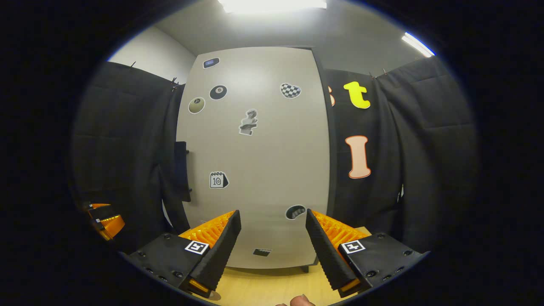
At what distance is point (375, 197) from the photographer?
25.62 inches

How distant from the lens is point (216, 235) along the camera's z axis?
8.1cm

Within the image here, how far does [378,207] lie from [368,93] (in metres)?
0.921

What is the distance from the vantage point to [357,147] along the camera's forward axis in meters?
0.706

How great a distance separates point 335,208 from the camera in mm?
697

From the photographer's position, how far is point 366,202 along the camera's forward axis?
0.668 meters

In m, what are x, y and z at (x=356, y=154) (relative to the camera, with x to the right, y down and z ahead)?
(0.498, -0.013, 0.704)

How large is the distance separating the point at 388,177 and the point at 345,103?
615 millimetres

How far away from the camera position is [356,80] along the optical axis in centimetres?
76.0

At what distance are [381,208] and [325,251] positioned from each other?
0.906 m

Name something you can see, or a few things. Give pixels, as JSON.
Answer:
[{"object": "cabinet door", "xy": [255, 157]}]

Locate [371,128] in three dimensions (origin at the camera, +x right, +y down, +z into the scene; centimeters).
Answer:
(64.5, -20.3, 70.3)

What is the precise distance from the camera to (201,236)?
7.3 centimetres

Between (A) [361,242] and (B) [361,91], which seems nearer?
(A) [361,242]

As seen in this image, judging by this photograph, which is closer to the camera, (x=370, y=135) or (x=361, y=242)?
(x=361, y=242)

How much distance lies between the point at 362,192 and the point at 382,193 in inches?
6.08

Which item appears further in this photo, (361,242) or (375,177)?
(375,177)

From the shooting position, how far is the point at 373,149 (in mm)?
688
